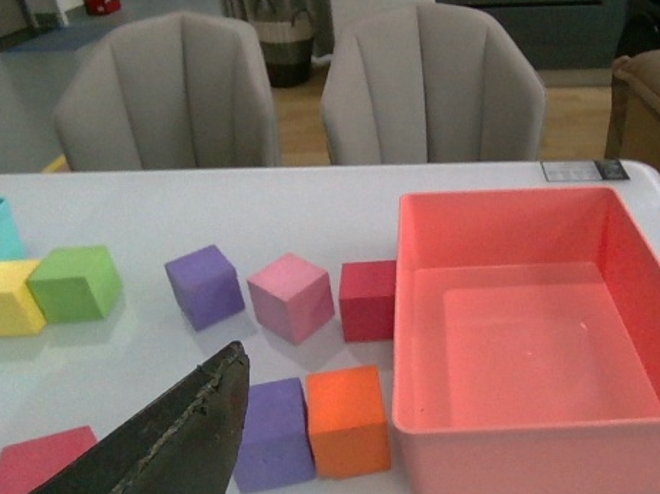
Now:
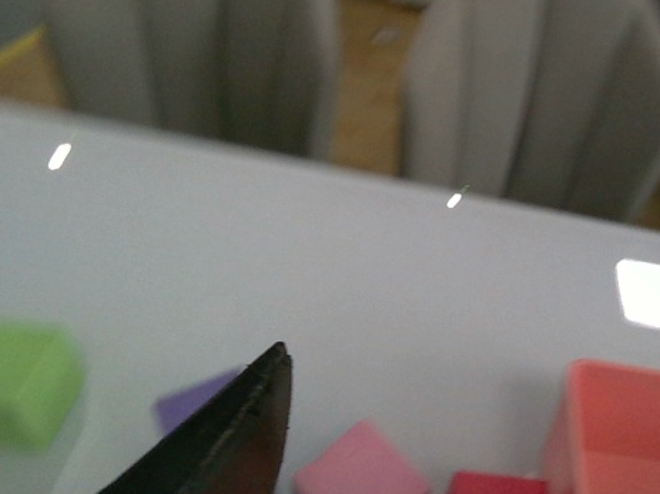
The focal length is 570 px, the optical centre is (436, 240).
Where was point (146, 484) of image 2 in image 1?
on the gripper
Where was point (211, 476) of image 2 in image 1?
on the gripper
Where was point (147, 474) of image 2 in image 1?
on the gripper
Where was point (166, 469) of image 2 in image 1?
on the gripper
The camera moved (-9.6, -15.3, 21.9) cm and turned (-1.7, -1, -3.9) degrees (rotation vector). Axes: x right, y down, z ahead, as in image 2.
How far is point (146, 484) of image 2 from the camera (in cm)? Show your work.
In image 1: it moves with the camera, so can't triangulate
Depth ≈ 6.6 cm
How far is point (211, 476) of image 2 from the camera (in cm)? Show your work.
In image 1: it moves with the camera, so can't triangulate
Depth ≈ 7.0 cm
